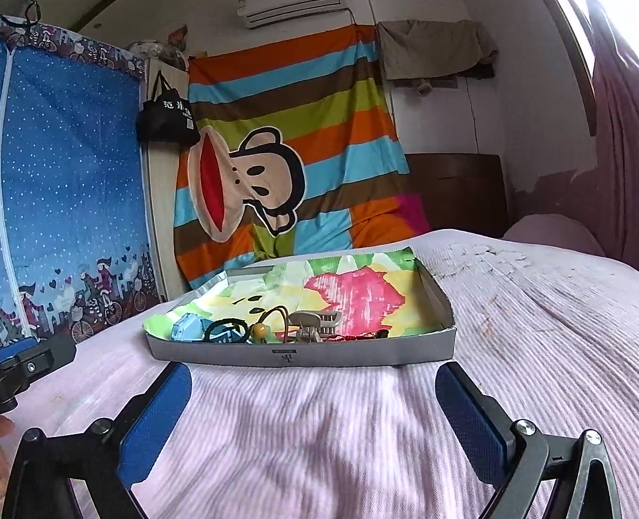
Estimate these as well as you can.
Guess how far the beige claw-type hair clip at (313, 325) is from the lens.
11 inches.

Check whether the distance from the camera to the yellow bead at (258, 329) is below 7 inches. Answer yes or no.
No.

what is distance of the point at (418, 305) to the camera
14 inches.

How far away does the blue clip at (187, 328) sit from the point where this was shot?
12 inches.

